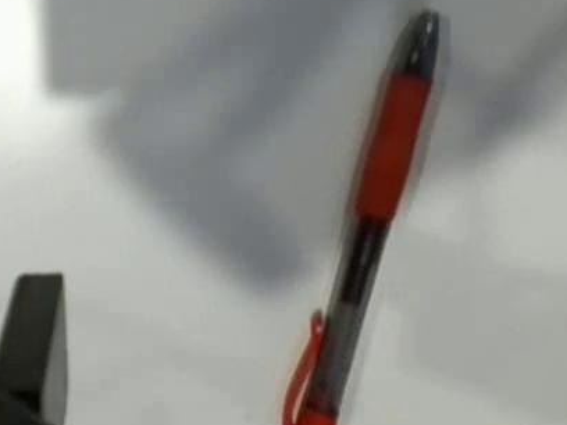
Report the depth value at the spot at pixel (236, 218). Approximately 30.1 centimeters
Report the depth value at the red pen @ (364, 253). Approximately 30.7 centimeters
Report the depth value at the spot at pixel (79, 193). Approximately 29.0 centimeters
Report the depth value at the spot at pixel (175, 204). Approximately 29.6 centimeters
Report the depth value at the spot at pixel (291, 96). Approximately 29.1 centimeters
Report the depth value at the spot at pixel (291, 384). Approximately 32.2 centimeters
